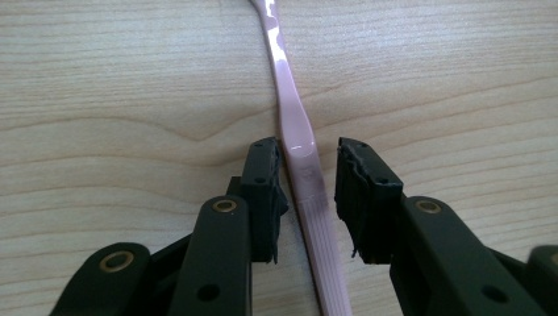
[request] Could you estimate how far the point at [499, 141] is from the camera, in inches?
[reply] 4.9 in
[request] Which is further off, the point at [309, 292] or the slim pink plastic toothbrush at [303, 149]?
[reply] the point at [309, 292]
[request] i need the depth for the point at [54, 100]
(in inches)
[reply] 3.9 in
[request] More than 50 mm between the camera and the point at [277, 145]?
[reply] yes
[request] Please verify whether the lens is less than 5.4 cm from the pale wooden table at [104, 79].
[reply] no
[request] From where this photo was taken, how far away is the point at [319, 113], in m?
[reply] 0.112 m
